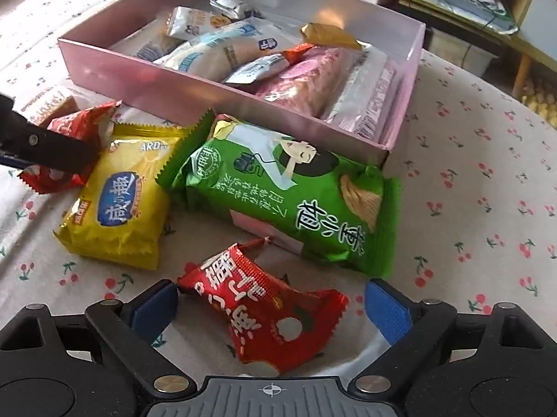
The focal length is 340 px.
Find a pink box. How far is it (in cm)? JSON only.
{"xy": [190, 86], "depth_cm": 18.7}
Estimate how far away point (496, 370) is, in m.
0.052
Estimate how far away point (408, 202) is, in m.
0.201
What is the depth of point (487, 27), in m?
0.703
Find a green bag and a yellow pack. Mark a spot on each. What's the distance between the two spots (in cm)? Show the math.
Green bag: at (286, 191), depth ≈ 14.8 cm
Yellow pack: at (120, 197), depth ≈ 16.1 cm
Offset in the image plane ≈ 8.3 cm
Depth offset = 16.1 - 14.8 = 1.3 cm
Total distance = √(offset in the image plane² + depth offset²) = √(8.3² + 1.3²) = 8.4 cm
